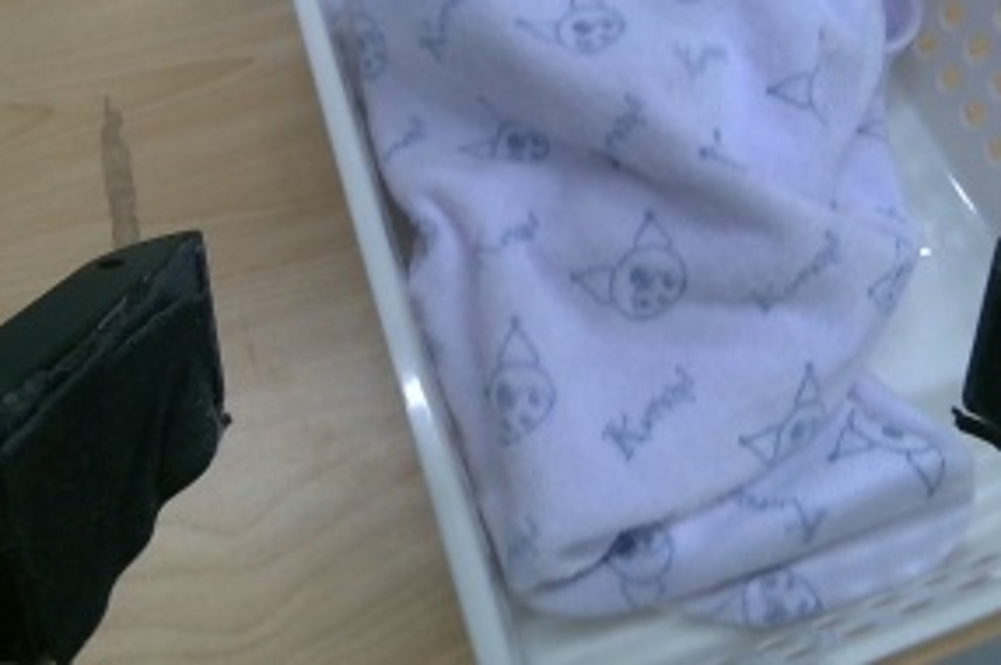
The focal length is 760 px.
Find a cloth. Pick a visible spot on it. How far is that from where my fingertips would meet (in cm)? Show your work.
Where the fingertips would meet: pixel (583, 288), depth ~ 11.2 cm
Cloth: pixel (624, 5), depth ~ 21.1 cm
Forward = object depth - fingertip depth = 21.1 - 11.2 = 9.9 cm
Right of the fingertips ~ 2.1 cm
Down from the fingertips ~ -7.3 cm
Total distance = sqrt(forward**2 + right**2 + down**2) = sqrt(9.9**2 + 2.1**2 + (-7.3)**2) = 12.5 cm
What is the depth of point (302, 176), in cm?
25.6
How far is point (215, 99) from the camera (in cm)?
26.8
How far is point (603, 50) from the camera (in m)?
0.196
